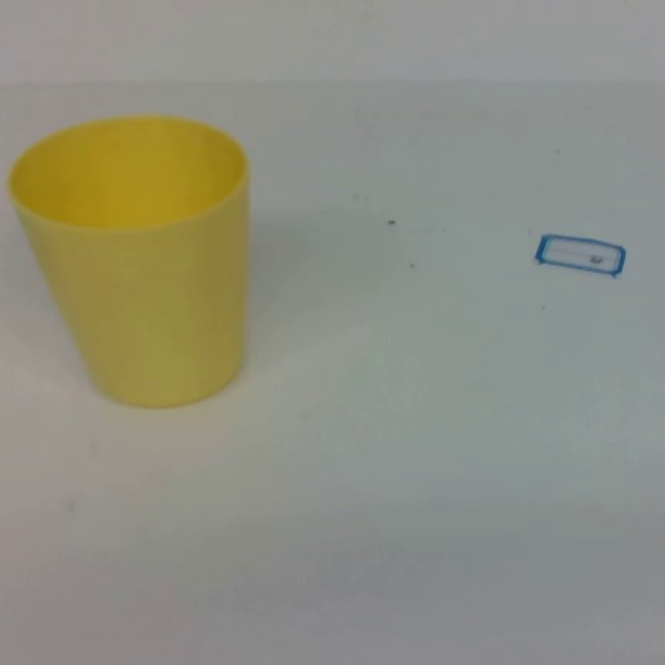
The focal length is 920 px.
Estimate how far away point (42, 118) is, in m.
0.501
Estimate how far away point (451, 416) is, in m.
0.337
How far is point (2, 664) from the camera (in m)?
0.262
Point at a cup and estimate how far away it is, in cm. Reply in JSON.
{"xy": [132, 206], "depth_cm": 35.8}
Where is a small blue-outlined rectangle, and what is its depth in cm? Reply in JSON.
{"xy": [581, 253], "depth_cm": 41.5}
